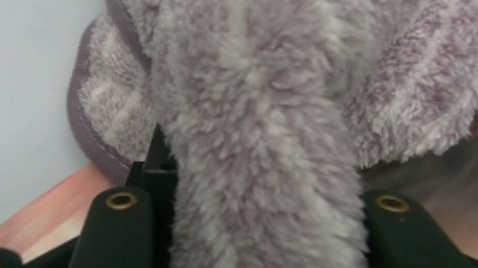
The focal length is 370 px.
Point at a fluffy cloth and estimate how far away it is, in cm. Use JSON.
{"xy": [293, 40], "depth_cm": 7.5}
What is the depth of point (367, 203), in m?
0.073
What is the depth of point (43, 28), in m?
0.160
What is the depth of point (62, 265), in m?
0.071
